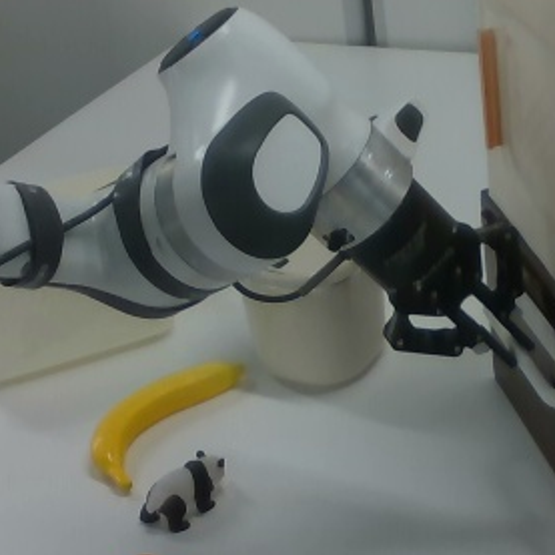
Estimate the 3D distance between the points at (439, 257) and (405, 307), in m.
0.056
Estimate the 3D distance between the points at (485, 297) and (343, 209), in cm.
14.9
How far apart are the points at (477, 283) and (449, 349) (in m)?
0.058
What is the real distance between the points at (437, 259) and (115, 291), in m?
0.230
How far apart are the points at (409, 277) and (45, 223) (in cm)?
26.1
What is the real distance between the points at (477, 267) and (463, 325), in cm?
4.6
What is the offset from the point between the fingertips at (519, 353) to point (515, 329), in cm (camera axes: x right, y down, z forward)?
-0.7, -1.9, -2.2
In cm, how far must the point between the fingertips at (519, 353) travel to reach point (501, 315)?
4.8
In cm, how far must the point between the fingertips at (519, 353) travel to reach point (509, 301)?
5.1
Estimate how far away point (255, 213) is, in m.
0.738
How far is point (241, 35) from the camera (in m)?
0.780
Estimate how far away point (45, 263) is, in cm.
76.5
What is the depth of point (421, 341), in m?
0.923
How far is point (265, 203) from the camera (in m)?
0.739
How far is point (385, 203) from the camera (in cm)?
83.9
